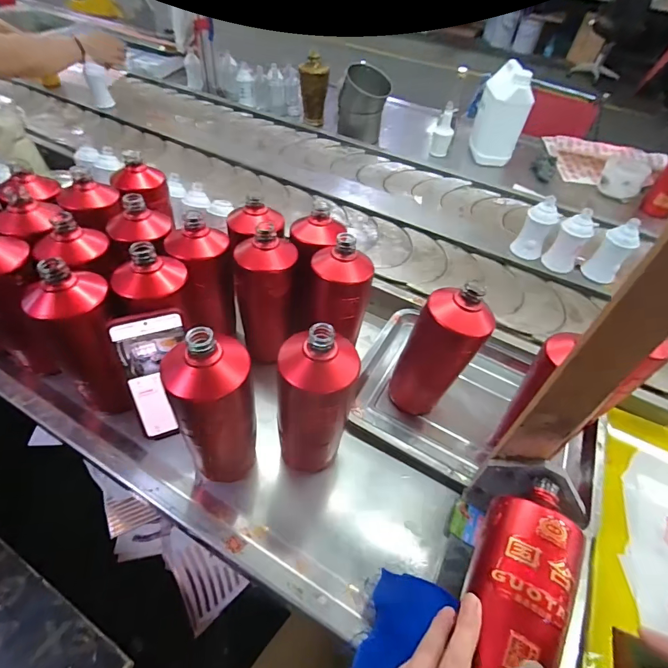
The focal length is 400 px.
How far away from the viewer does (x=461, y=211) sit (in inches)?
37.50

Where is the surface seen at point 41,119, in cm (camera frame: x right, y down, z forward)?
(-79.9, -58.5, 107.9)

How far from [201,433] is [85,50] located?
128.1 centimetres

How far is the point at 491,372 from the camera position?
0.634 m

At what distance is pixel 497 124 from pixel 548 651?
3.827 ft

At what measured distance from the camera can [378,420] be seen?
1.836 feet

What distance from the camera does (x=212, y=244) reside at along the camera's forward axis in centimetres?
52.0

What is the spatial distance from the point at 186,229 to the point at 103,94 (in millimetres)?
983

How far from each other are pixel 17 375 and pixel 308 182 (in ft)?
2.306

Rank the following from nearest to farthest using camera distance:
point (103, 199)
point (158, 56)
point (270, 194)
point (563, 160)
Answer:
point (103, 199), point (270, 194), point (563, 160), point (158, 56)

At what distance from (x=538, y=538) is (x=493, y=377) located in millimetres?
322

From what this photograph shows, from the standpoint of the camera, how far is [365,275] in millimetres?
510

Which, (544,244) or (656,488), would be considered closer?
(656,488)

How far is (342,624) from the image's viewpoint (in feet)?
1.270

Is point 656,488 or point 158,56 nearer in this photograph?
point 656,488

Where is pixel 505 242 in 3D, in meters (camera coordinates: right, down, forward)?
(0.375, -0.200, 0.863)

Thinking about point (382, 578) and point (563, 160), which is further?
point (563, 160)

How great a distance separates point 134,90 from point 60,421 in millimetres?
1250

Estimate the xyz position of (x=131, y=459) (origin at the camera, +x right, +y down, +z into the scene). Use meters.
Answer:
(-0.251, 0.156, 0.490)

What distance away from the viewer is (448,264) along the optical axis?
0.788m

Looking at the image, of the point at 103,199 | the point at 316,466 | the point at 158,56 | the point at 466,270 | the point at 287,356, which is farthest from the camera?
the point at 158,56

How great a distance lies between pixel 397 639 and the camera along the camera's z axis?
0.343 m

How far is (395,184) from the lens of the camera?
1008 mm
